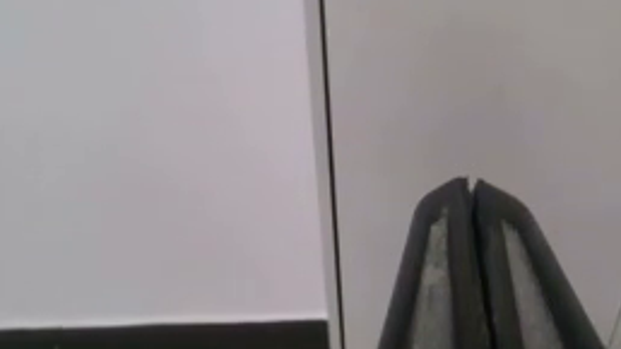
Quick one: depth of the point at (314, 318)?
1074 mm
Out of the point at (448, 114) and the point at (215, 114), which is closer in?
the point at (448, 114)
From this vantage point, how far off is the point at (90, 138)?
898 mm
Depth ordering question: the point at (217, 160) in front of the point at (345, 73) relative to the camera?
no
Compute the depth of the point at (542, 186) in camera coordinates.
560 mm
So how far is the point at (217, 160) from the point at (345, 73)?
438 mm
